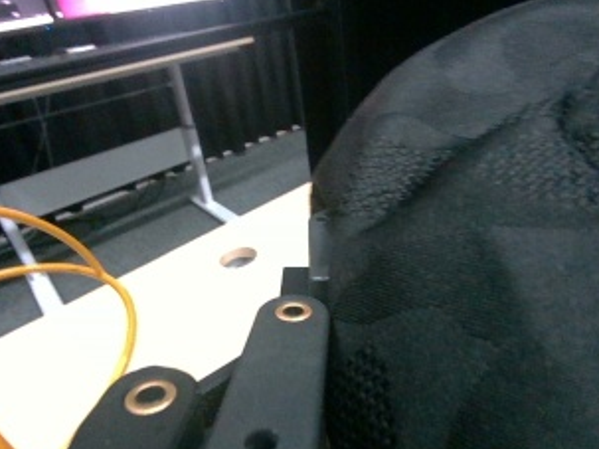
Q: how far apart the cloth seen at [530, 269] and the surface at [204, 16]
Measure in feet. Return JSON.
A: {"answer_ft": 7.8}
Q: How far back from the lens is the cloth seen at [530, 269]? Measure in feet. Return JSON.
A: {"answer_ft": 0.2}
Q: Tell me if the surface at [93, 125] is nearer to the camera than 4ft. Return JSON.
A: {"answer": false}
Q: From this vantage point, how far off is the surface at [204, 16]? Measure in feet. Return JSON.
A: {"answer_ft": 7.0}
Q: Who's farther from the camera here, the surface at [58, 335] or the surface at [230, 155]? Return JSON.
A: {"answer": "surface at [230, 155]"}
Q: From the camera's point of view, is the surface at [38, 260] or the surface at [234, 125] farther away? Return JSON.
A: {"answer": "surface at [234, 125]"}
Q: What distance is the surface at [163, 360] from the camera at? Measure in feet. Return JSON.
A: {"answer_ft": 1.4}
